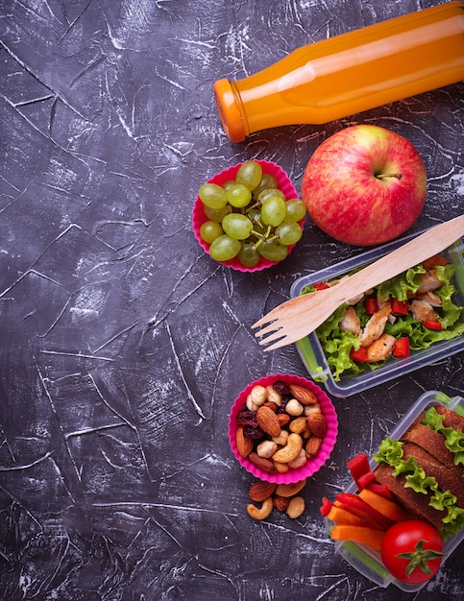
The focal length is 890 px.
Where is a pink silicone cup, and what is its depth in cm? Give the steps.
Position in the image: (310, 462)
Edges: (241, 392), (324, 463)
Apparent size = √((324 − 241)² + (463 − 392)²) = 109 px
True size ≈ 7.1 cm
Distance from the camera = focal length × true size ÷ apparent size = 890 × 7.1 ÷ 109 = 58.0 cm
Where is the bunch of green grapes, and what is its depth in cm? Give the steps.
Position in the image: (250, 217)
Edges: (204, 205), (302, 230)
Apparent size = √((302 − 204)² + (230 − 205)²) = 101 px
True size ≈ 6.4 cm
Distance from the camera = focal length × true size ÷ apparent size = 890 × 6.4 ÷ 101 = 56.4 cm
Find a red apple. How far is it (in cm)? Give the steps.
Position in the image: (364, 185)
Edges: (305, 202), (425, 168)
Apparent size = √((425 − 305)² + (202 − 168)²) = 125 px
True size ≈ 7.8 cm
Distance from the camera = focal length × true size ÷ apparent size = 890 × 7.8 ÷ 125 = 55.5 cm
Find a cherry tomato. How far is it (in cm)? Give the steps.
Position in the image: (412, 551)
Edges: (407, 519), (417, 583)
Apparent size = √((417 − 407)² + (583 − 519)²) = 65 px
True size ≈ 3.9 cm
Distance from the camera = focal length × true size ÷ apparent size = 890 × 3.9 ÷ 65 = 53.4 cm
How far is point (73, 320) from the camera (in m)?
0.60
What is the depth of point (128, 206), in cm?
60.3
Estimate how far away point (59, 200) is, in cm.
60.5
